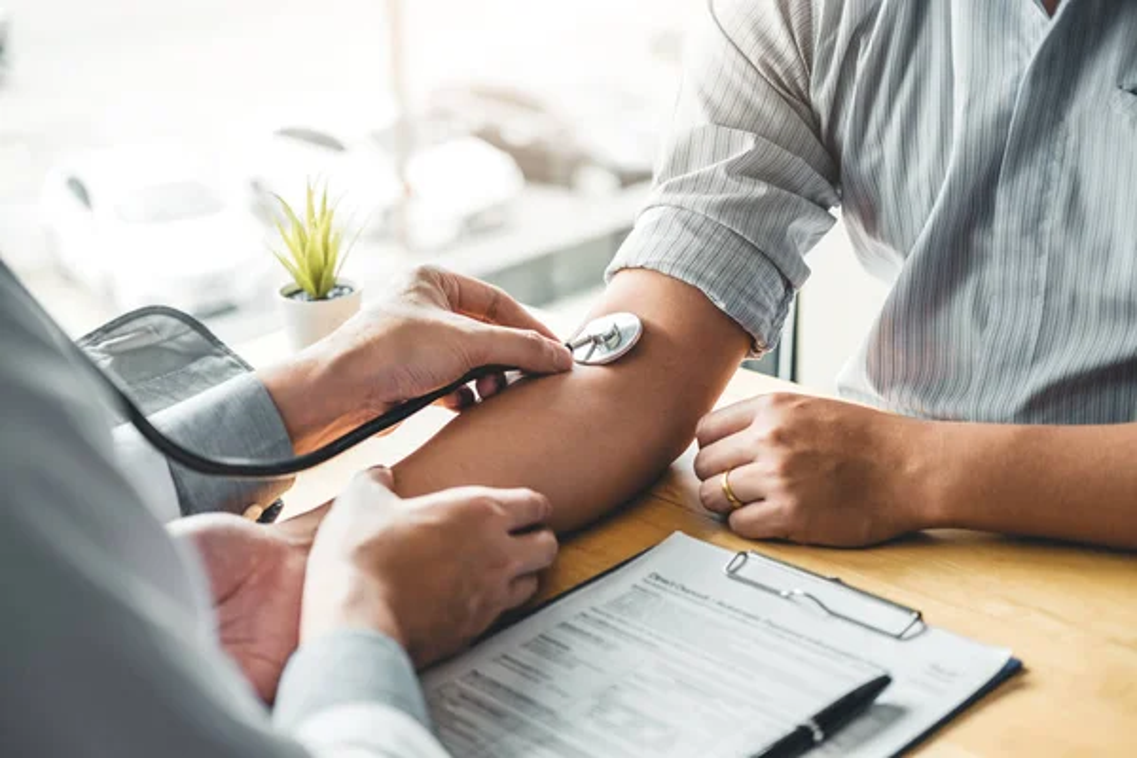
Lengthwise, the clipboard metal clip comes in at around 0.1 m.
The z-distance from the camera to the clipboard metal clip is 1.0 m.
The estimated depth of the stethoscope chest piece from the camera is 1.2 m.
The z-distance from the camera to the white ceramic pot is 1.4 m.
Seen from the camera, the shirt cuff at <711, 268> lies at a depth of 1.2 m.
